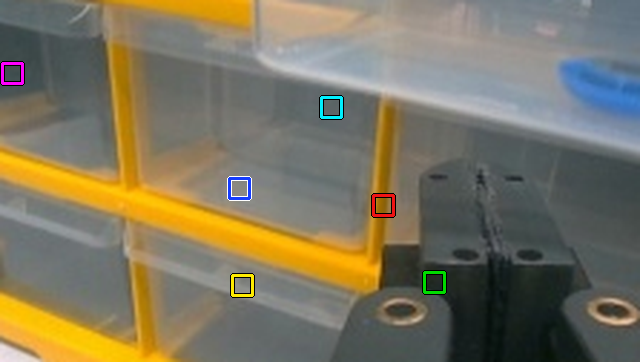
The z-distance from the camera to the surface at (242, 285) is 26.9 cm.
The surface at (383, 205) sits 23.4 cm from the camera.
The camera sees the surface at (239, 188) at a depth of 26.6 cm.
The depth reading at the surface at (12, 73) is 31.1 cm.
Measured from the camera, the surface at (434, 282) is 8.5 cm away.
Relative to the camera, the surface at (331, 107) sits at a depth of 23.0 cm.
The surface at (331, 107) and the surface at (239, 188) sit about 5.9 cm from each other.
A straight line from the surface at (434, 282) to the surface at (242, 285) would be 19.2 cm long.
